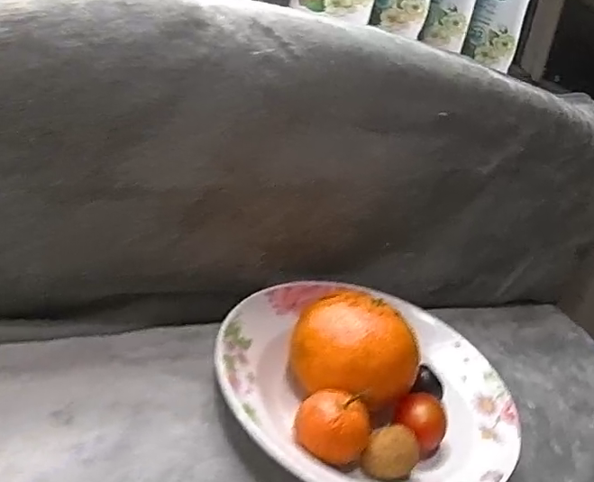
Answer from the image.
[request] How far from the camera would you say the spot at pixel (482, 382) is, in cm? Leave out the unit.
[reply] 32.7
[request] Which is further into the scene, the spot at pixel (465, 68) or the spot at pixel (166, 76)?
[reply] spot at pixel (465, 68)
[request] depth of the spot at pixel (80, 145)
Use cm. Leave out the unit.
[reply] 24.9
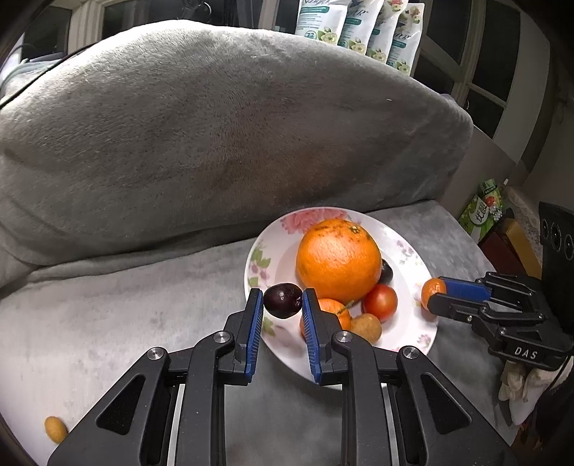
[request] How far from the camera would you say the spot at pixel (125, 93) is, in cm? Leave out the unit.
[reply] 8.3
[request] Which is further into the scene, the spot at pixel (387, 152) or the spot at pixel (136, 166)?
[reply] spot at pixel (387, 152)
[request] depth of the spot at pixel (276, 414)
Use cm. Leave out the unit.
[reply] 11.9
